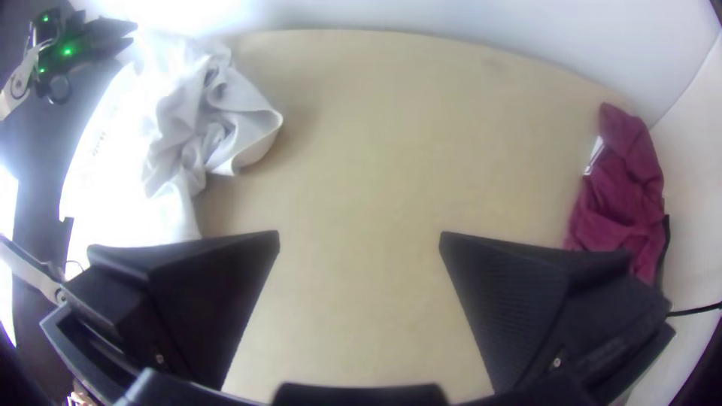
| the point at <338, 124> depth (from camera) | 12.7 inches |
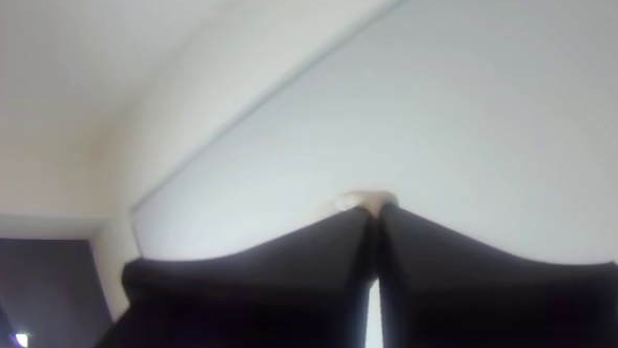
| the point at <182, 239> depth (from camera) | 46.6 inches |
